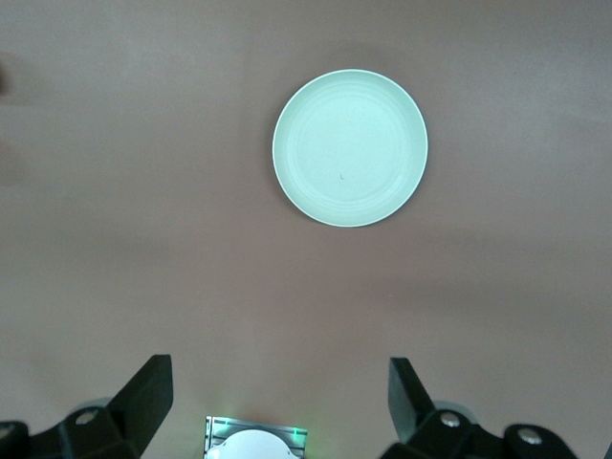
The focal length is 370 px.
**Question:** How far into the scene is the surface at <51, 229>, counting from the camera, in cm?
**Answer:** 60.9 cm

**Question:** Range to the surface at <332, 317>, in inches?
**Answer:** 25.1 in

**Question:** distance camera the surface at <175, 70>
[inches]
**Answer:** 21.2 in

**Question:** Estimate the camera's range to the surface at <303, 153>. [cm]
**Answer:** 55.9 cm

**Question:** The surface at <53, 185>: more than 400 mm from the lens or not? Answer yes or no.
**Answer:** Yes

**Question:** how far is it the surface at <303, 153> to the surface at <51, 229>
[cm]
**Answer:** 43.8 cm

